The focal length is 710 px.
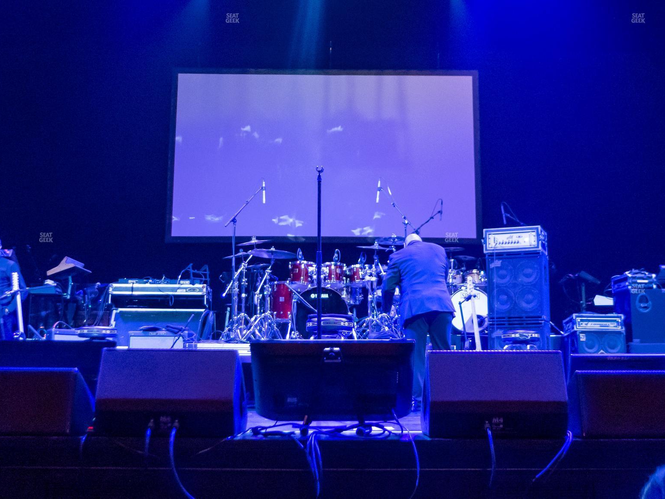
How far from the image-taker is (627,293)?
7301 mm

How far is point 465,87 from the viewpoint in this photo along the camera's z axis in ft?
29.8

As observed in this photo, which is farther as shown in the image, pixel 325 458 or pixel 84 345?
pixel 84 345

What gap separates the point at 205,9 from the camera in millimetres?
9305

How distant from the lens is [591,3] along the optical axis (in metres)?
9.24

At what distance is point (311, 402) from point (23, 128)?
7860mm

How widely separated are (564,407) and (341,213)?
260 inches

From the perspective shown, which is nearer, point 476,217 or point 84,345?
point 84,345

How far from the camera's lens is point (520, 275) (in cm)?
717

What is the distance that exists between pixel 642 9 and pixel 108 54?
22.9 ft

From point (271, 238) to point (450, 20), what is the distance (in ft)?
12.1

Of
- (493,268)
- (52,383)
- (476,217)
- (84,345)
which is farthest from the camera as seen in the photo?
(476,217)

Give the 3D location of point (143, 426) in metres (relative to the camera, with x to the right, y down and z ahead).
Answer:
(-0.67, 0.62, 2.51)

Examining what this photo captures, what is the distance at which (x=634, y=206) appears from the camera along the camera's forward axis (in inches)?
355

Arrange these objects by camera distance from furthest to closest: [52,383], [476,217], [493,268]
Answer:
1. [476,217]
2. [493,268]
3. [52,383]

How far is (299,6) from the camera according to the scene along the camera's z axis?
9.21 metres

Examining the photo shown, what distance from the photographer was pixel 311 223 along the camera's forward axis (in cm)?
884

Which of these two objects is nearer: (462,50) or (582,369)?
(582,369)

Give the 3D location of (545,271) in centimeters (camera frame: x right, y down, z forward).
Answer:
(215, 22, 716)

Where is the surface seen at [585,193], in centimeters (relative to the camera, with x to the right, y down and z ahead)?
(323, -72, 907)

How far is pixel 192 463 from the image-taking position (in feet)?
8.35

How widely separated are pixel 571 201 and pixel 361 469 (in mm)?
7262

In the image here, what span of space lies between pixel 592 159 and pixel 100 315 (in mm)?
6343
